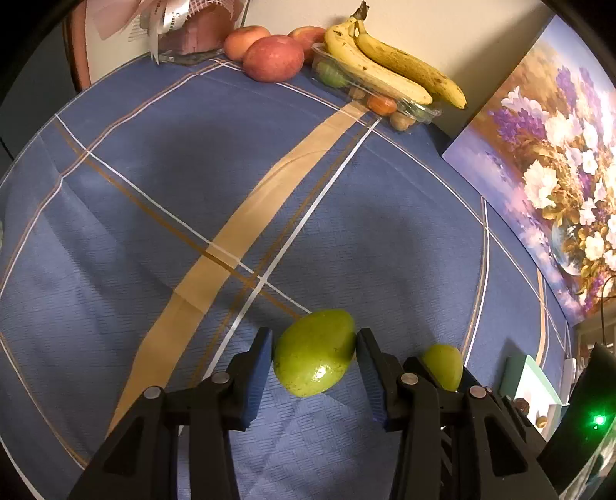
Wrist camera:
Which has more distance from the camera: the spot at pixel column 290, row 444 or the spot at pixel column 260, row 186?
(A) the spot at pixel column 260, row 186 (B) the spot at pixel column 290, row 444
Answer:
A
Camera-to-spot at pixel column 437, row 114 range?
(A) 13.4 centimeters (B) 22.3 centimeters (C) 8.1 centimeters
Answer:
B
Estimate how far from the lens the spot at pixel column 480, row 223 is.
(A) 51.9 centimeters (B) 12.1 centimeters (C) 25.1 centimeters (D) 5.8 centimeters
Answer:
C
